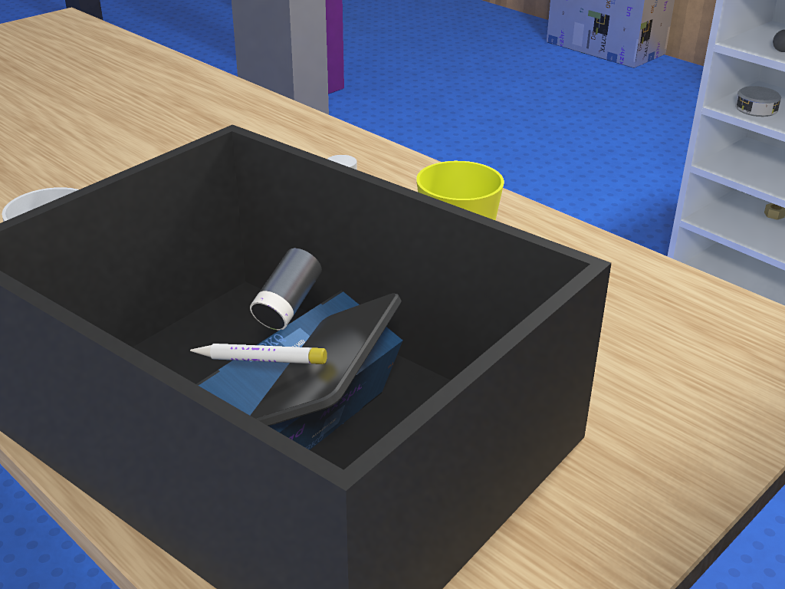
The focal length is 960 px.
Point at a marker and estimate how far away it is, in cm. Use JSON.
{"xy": [264, 353], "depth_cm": 68.8}
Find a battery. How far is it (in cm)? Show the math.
Position in the image: (286, 289)
Edges: (262, 324), (309, 254)
Apparent size = sqrt((309 - 262)**2 + (324 - 254)**2) = 84 px
Physical size ~ 6.8 cm
Depth = focal length * physical size / apparent size = 960 * 6.8 / 84 = 77.7 cm
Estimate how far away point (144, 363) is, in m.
0.60
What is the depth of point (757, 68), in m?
2.08
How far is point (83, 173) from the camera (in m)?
1.21
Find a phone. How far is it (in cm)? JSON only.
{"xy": [340, 365], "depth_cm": 66.4}
